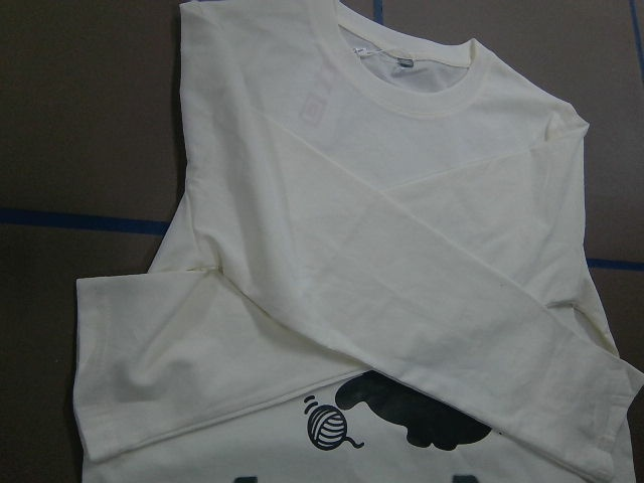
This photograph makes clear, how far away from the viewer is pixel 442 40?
48.2 centimetres

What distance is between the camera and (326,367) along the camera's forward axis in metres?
0.357

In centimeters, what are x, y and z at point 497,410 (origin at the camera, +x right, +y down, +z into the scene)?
(15.2, 14.4, 40.6)

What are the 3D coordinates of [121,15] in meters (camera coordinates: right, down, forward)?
(-0.155, -0.176, 0.359)

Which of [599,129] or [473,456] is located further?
[599,129]

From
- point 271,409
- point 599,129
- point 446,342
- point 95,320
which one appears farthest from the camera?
point 599,129

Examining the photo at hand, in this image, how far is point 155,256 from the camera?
32.7 cm

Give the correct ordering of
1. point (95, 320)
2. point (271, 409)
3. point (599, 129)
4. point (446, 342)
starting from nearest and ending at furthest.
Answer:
point (95, 320), point (271, 409), point (446, 342), point (599, 129)

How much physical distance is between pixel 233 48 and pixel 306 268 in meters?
0.193

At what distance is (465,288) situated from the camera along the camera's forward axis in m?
0.420

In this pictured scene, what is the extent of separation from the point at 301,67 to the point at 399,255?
0.185m

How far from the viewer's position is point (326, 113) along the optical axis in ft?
1.343

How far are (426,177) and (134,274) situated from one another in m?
0.265

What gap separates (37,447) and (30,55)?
26.1 centimetres

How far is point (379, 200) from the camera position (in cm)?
40.7

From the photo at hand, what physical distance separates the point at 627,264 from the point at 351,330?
0.348 meters

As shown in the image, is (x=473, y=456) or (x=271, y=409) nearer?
(x=271, y=409)

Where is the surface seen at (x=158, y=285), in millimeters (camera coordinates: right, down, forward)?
(-112, 28, 318)

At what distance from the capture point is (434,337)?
0.397m

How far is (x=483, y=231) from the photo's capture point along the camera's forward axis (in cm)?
44.4

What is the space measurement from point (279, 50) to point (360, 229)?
0.560ft

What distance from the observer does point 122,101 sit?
1.130 feet

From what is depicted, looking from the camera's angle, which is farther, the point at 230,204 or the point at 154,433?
the point at 230,204
